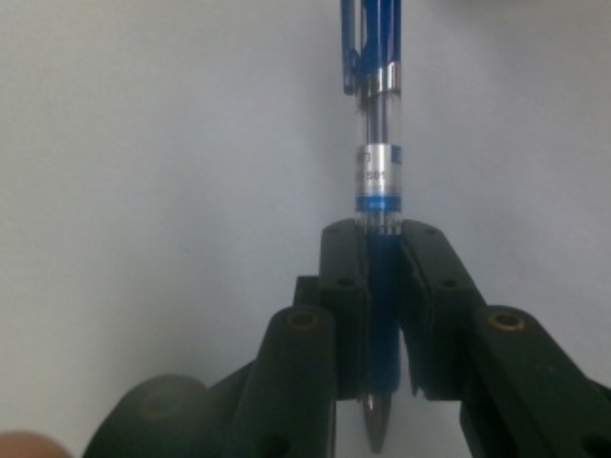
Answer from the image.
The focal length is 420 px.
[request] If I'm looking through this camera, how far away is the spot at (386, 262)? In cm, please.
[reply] 8.5 cm
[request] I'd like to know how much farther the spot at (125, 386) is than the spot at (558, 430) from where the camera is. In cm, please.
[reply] 11.2 cm
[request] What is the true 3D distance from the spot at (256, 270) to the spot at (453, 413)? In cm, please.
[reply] 8.4 cm
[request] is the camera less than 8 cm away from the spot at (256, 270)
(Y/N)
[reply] N
